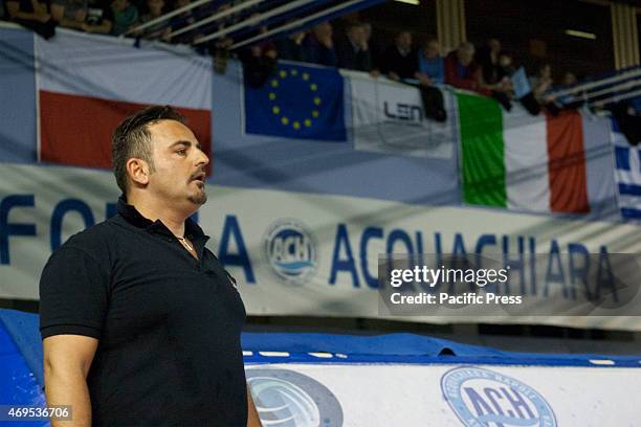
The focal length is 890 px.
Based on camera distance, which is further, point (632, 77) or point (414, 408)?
point (632, 77)

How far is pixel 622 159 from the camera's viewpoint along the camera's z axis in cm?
1127

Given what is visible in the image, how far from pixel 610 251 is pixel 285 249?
4.53m

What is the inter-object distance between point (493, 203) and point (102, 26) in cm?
469

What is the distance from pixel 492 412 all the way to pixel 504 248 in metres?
5.95

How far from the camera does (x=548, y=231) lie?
34.1 feet

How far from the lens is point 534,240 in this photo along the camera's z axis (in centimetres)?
1024

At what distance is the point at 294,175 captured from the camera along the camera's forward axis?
28.1 feet

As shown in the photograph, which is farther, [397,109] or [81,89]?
[397,109]

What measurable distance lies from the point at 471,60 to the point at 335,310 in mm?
4056

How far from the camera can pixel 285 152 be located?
855 centimetres

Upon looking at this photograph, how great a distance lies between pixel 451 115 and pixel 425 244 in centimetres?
153

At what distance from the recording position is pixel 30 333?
147 inches

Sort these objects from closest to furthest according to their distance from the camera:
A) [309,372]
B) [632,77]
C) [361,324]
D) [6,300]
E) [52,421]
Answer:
[52,421] → [309,372] → [6,300] → [361,324] → [632,77]

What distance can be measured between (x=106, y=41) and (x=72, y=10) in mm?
457

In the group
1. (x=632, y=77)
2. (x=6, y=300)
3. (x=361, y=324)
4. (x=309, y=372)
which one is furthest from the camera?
(x=632, y=77)

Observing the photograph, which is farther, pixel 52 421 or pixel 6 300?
pixel 6 300

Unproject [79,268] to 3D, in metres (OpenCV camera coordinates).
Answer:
(-0.55, 0.13, 2.03)

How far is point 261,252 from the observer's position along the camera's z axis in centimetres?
826

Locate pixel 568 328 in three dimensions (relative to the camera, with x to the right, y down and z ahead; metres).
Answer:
(2.93, 1.36, 10.53)

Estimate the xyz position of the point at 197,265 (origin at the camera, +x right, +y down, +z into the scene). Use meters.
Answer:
(-0.31, 0.13, 2.22)

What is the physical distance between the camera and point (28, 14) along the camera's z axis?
742cm

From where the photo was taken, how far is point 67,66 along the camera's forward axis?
7461 mm
